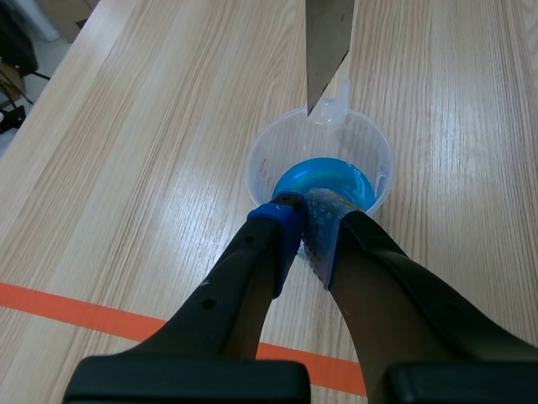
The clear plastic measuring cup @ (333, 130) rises 8.8 cm from the table.
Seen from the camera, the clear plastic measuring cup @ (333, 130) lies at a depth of 23.5 cm.
